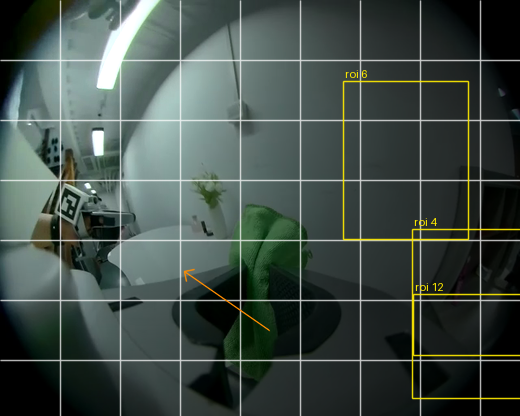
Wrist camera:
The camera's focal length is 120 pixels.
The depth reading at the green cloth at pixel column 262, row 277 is 10.1 cm.
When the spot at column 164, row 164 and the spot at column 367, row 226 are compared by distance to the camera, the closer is the spot at column 367, row 226.
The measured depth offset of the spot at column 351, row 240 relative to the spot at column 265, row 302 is 33.0 cm.
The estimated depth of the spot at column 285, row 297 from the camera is 7.7 cm.
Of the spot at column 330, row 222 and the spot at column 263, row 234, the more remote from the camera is the spot at column 330, row 222.
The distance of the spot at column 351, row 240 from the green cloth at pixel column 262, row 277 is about 49.6 cm.
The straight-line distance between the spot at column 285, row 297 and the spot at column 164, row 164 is 127.5 cm.
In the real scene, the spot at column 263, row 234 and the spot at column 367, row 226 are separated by 49.6 cm, point to point.
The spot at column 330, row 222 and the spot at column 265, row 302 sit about 45.2 cm from each other.
